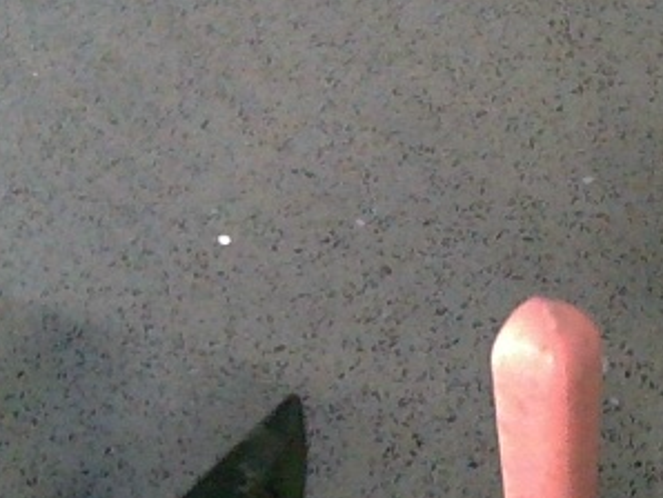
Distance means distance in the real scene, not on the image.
Prompt: Quick check: how far is the spot at (194, 185) from the spot at (546, 134)?
Response: Somewhere around 14.7 centimetres.

Prompt: Judging by depth only, is the spot at (546, 134) nearer to the viewer than the spot at (74, 314)? Answer yes or no.
Response: yes

Prompt: Taking depth into account, what's the distance between the spot at (172, 3) and the spot at (56, 270)?
Response: About 13.8 centimetres, straight-line.

Prompt: distance between the spot at (74, 314) and the spot at (139, 314)?
Response: I get 3.2 centimetres.

Prompt: what depth is the spot at (139, 314) at
Response: Roughly 35.7 centimetres.

